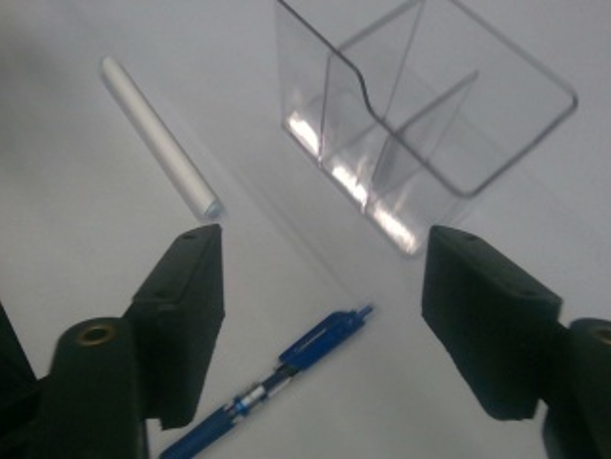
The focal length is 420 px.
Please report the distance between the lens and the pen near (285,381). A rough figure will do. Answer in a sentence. I'd say 9 in.
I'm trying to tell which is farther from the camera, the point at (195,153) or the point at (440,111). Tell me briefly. the point at (195,153)
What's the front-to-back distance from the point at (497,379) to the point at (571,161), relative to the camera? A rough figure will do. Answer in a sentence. My estimate is 8 in.
